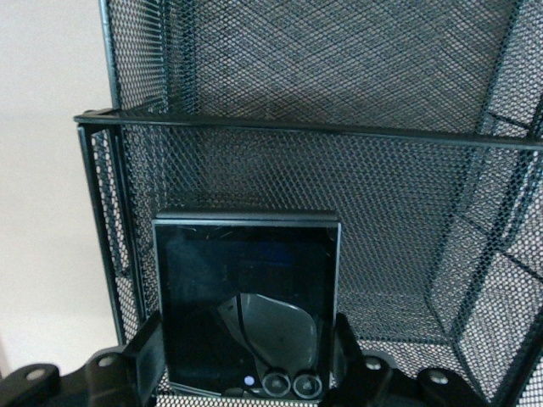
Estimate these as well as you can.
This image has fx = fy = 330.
Report the depth value at the black flip phone @ x=247, y=309. Tell me briefly.
Answer:
Close to 0.135m.
Report the depth value at the spot at x=92, y=181. Tell me briefly.
Answer:
Close to 0.139m.
Report the depth value at the spot at x=356, y=370. Tell me briefly.
Answer:
Close to 0.109m.
Report the depth value at the spot at x=433, y=103. Tell me briefly.
Answer:
Close to 0.264m.
Report the depth value at the spot at x=235, y=186. Tell me briefly.
Answer:
Close to 0.292m.
Report the depth value at the spot at x=335, y=30. Tell me briefly.
Answer:
Close to 0.245m.
I want to know how far the spot at x=352, y=109 is from the camera. Tell me briefly.
Answer:
0.268m.
the depth at the spot at x=512, y=236? Answer in a sentence.
Answer:
Its depth is about 0.223m.
